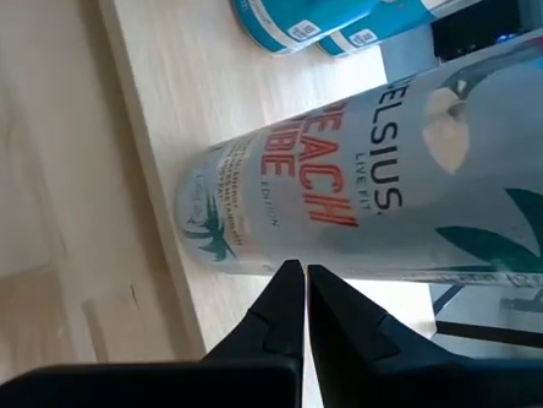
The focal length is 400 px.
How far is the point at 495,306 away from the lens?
9.405 ft

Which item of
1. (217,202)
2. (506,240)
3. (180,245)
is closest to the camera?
(506,240)

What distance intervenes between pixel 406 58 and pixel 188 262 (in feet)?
7.613

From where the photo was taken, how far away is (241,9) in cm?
19.0

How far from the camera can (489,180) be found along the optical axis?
81 millimetres

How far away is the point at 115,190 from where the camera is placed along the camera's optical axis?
7.59 inches

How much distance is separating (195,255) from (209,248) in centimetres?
1.5

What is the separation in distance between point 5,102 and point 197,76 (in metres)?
0.080

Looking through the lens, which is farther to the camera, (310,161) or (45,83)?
(45,83)

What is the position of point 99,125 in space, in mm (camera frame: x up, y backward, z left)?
(38, -191, 83)

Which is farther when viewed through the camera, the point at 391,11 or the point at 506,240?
the point at 391,11

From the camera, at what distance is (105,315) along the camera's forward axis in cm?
18.6

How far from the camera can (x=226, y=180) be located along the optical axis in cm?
14.0

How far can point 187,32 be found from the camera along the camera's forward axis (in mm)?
178

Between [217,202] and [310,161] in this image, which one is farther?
[217,202]

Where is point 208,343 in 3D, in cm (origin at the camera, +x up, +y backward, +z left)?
(-6.1, -17.2, 2.7)

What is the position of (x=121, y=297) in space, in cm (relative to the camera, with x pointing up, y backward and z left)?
(-4.5, -19.2, 7.3)

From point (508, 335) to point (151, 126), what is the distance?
0.274 meters

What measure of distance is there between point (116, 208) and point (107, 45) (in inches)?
3.18

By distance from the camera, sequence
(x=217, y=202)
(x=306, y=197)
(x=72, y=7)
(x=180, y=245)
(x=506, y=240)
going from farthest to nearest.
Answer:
1. (x=72, y=7)
2. (x=180, y=245)
3. (x=217, y=202)
4. (x=306, y=197)
5. (x=506, y=240)

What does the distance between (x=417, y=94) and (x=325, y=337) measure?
6.1cm

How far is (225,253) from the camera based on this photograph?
15.0cm

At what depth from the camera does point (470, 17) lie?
2.292 metres
